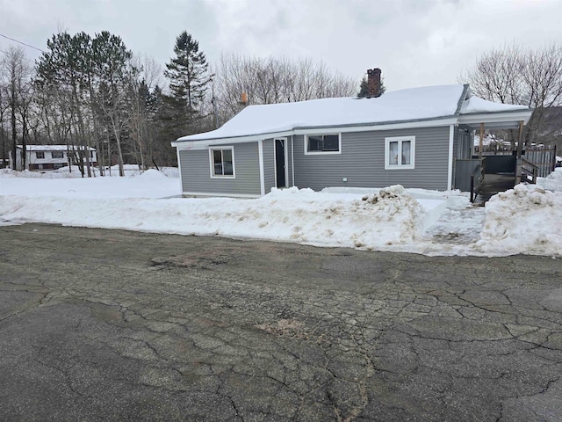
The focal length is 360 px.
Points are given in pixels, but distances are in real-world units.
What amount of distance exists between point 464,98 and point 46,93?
35.4 meters

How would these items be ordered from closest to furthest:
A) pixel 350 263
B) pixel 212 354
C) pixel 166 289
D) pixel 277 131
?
pixel 212 354, pixel 166 289, pixel 350 263, pixel 277 131

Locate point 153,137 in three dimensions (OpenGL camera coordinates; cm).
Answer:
(-1435, 824, -4028)

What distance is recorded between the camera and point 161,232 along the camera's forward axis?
9461 millimetres

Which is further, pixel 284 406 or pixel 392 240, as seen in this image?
pixel 392 240

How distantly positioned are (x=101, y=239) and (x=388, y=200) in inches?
276

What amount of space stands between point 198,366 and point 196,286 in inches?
84.8

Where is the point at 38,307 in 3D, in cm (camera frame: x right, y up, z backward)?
(-304, -121, -450)

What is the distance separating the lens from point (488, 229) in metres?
6.95

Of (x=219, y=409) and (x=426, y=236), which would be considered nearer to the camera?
(x=219, y=409)

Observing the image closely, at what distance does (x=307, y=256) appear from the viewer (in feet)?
21.7

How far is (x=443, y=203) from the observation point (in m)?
10.6

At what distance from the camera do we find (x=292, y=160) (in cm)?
1622

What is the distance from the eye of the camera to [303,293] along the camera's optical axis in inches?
185

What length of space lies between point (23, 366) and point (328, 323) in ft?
9.32

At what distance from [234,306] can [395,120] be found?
1177cm

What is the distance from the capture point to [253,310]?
13.6 feet

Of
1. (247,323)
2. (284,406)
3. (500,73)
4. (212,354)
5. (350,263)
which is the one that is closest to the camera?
(284,406)

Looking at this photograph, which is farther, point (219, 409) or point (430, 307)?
point (430, 307)

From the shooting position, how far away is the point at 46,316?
4188 mm

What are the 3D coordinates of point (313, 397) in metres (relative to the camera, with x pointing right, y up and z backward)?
(0.23, -1.33, -2.55)

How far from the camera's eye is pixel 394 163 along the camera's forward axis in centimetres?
1449

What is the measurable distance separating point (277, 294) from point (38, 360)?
2.60 meters
